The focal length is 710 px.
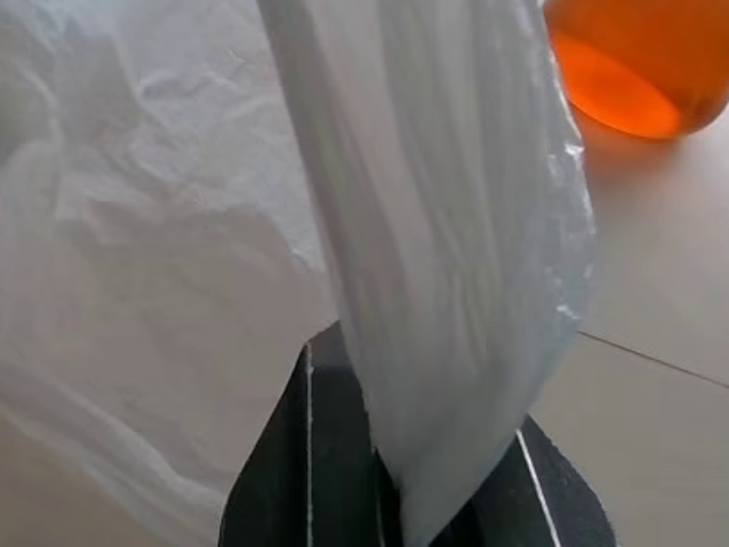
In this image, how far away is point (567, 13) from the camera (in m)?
0.312

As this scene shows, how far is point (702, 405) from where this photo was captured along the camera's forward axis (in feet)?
0.790

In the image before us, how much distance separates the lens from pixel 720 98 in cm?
32.9

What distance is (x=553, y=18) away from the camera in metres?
0.318

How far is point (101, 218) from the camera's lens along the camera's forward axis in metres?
0.172

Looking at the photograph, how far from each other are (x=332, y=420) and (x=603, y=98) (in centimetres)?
28.7

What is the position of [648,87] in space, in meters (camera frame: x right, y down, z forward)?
(0.120, -0.079, 0.313)

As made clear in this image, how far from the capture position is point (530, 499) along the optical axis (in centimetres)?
6.1

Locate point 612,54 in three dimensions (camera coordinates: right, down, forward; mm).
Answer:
(104, -92, 309)

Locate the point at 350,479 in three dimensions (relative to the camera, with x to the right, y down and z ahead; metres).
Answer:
(-0.001, 0.018, 0.060)

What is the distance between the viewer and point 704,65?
0.310 m

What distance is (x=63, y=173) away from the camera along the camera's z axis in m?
0.178

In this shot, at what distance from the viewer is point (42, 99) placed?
19.1 cm
